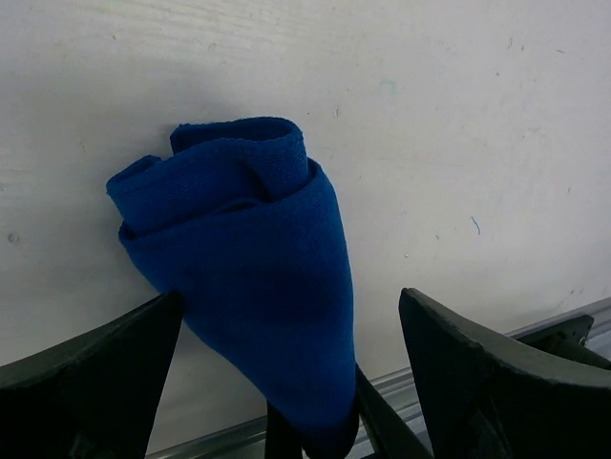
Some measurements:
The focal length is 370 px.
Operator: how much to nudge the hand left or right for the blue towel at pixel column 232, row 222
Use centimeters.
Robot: Left 1.8 centimeters.
